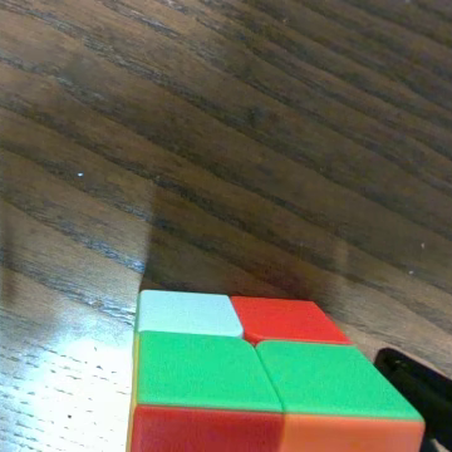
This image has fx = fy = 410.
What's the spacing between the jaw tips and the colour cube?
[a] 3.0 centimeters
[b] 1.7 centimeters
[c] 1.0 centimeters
a
